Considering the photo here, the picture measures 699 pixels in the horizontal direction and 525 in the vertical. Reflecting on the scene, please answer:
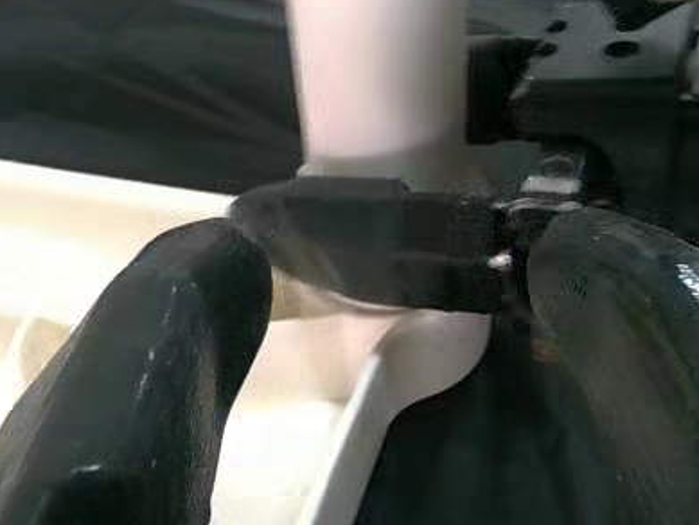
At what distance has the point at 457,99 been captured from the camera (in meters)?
0.151

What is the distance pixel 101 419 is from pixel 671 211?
101 mm

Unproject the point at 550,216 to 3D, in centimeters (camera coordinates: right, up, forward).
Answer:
(3.1, 0.7, 11.3)

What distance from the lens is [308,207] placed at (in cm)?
13.7

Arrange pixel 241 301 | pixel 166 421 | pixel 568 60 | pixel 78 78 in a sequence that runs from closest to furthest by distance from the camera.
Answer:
pixel 166 421 → pixel 241 301 → pixel 568 60 → pixel 78 78

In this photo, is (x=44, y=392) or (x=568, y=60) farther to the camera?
(x=568, y=60)

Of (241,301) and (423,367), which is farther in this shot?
(423,367)

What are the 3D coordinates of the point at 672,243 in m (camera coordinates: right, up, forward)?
(0.034, 0.002, 0.077)

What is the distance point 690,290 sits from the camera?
0.069m

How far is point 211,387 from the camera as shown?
0.076m

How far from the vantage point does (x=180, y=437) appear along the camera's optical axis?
0.065 m

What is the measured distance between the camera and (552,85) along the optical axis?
123 mm

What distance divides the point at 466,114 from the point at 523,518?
0.088 meters

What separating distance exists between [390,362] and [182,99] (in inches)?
5.80

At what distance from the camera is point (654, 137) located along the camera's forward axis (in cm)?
11.7

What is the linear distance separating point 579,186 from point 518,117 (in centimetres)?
1.9

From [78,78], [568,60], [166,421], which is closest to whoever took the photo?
[166,421]

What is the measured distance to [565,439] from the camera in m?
0.172

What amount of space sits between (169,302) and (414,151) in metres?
0.090

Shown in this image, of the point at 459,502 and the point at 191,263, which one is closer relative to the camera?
the point at 191,263

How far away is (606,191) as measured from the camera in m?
0.130

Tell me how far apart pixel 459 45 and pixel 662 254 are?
0.084 metres

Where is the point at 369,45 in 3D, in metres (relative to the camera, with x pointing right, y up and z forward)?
(0.004, 0.042, 0.139)
